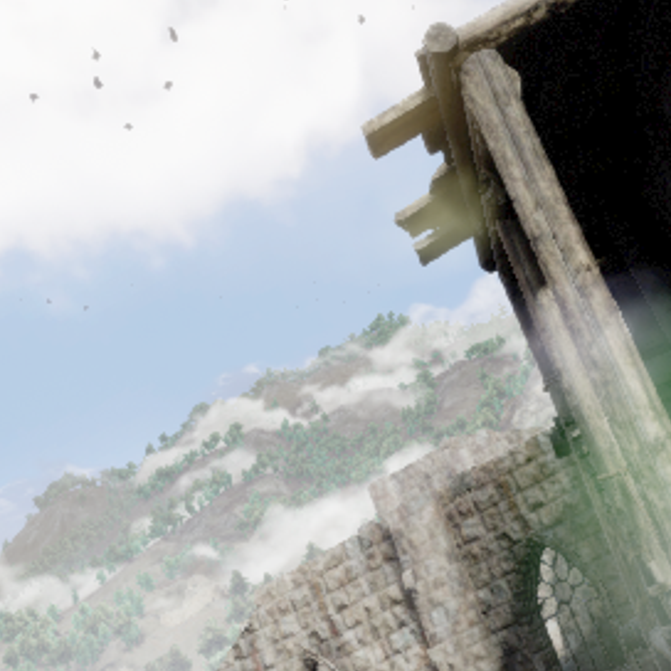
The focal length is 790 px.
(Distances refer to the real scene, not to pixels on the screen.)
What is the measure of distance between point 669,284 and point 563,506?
7.48 m

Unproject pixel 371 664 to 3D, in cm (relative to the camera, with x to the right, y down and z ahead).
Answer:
(103, 746, 1884)

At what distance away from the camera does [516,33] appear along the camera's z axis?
6742mm

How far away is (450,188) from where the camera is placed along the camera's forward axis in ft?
30.3

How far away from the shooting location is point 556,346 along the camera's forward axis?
7943 millimetres

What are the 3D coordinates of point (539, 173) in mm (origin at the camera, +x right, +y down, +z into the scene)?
(1670, -1318, 6135)

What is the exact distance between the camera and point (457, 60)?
6764mm

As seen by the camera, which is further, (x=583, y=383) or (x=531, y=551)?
(x=531, y=551)

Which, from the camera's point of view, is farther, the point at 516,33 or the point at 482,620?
the point at 482,620

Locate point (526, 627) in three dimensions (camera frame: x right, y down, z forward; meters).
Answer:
(4.10, 6.07, 16.48)

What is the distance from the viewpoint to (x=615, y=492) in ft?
24.1

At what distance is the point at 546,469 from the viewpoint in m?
16.5

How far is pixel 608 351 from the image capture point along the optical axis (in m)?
5.49

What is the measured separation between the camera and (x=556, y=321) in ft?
26.2

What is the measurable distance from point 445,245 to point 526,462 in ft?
26.1

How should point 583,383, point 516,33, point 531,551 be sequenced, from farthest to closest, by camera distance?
point 531,551
point 583,383
point 516,33

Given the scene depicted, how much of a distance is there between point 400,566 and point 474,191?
1187 cm

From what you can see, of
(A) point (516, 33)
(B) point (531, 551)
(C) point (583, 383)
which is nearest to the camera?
(A) point (516, 33)

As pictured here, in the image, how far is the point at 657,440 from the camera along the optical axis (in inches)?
204

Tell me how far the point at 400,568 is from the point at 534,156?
46.4 ft

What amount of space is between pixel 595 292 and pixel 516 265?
9.16ft

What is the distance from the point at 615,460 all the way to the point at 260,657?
15.7 m
